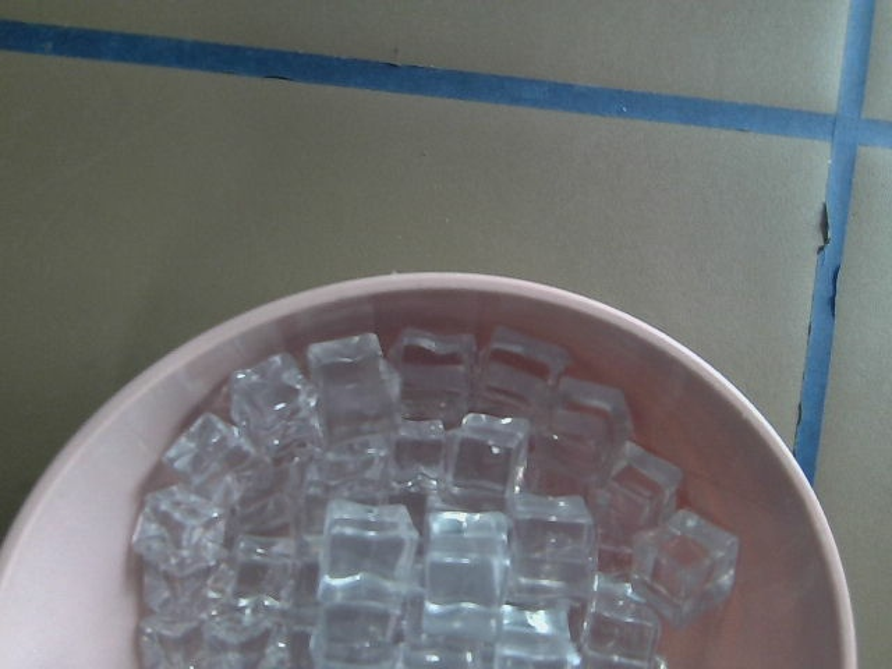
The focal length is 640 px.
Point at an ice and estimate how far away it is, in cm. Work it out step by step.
Pixel: (686, 558)
Edge pixels: (649, 531), (723, 598)
Size in the image = √((723 − 649)² + (598 − 531)²) = 100 px
Physical size ≈ 2.8 cm
Distance = focal length × physical size ÷ size in the image = 640 × 2.8 ÷ 100 = 17.9 cm
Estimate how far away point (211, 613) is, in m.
0.190
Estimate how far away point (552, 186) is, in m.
0.238
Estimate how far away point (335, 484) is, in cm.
18.6
